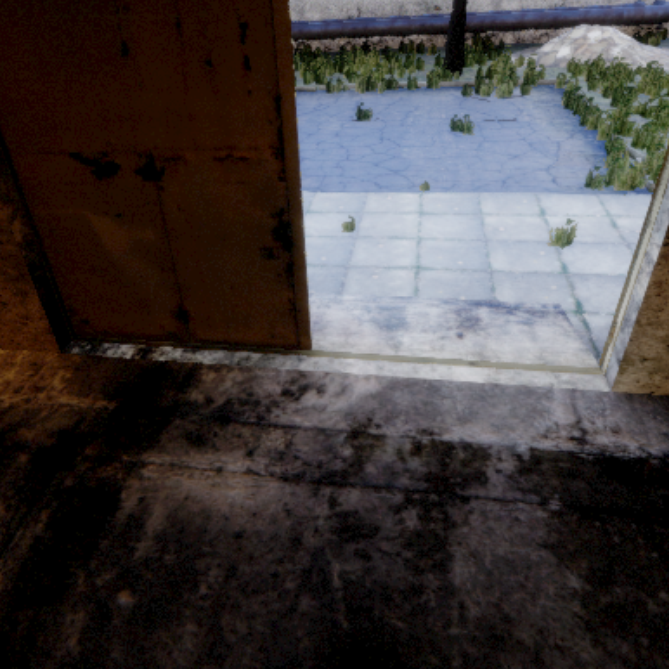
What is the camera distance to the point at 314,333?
629 cm

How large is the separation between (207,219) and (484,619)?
390cm

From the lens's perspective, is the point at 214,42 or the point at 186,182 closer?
the point at 214,42

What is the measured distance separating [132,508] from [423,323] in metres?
3.84

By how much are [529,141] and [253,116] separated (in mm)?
9983

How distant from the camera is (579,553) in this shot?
3830mm

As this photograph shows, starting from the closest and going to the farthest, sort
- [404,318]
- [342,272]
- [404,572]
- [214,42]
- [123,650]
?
[123,650], [404,572], [214,42], [404,318], [342,272]

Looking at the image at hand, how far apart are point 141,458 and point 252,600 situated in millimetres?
1681

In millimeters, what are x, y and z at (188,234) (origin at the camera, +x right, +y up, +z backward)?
(-1400, 938, -5219)

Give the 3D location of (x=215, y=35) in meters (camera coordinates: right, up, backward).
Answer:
(-0.91, 2.25, -4.22)

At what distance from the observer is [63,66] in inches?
177

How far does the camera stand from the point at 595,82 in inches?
640

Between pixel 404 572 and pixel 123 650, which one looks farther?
pixel 404 572

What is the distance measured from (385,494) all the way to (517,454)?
1162 mm

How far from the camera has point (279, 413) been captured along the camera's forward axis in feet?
16.6

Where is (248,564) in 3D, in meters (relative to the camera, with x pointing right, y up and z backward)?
(-0.60, -1.61, -3.78)

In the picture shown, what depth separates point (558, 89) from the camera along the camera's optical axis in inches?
659

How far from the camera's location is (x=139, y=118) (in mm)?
4652

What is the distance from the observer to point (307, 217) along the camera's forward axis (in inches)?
385

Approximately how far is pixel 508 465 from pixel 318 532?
1.64 meters

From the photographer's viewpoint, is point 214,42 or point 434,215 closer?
point 214,42

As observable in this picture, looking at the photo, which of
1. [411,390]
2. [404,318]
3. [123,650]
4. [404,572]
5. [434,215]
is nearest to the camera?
[123,650]

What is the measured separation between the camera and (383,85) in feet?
57.2
